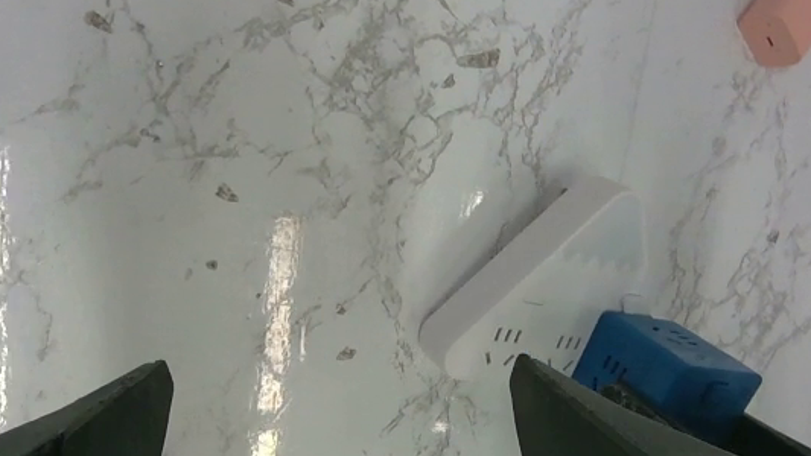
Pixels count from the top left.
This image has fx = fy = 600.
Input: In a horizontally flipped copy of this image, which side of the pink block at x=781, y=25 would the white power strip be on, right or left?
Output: right
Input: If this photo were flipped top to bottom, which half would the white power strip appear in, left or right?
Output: right
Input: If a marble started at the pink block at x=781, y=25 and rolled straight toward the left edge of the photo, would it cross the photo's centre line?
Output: yes
